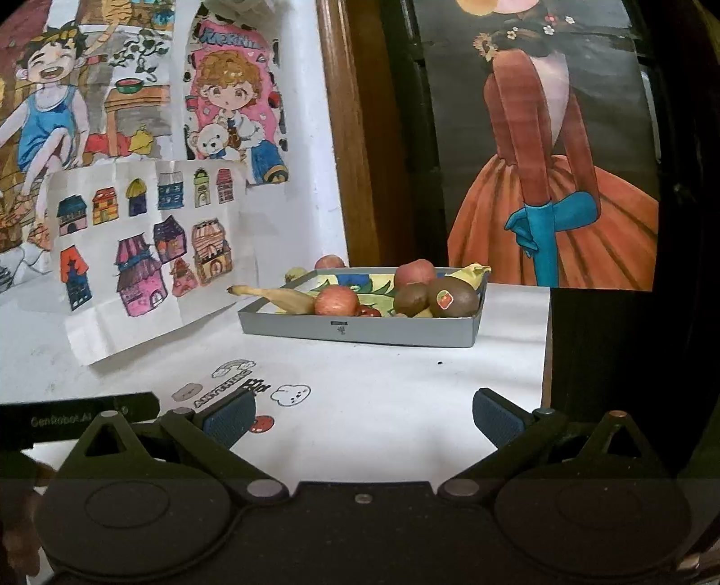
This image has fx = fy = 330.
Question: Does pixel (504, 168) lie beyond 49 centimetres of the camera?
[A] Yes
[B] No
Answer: [A]

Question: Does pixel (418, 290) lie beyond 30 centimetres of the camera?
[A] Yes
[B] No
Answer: [A]

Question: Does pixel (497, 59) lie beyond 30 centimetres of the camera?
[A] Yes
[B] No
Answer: [A]

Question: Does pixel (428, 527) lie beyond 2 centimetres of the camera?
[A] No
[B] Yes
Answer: [B]

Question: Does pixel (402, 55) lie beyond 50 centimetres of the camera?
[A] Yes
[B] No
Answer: [A]

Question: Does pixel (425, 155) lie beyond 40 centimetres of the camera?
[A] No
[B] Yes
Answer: [B]

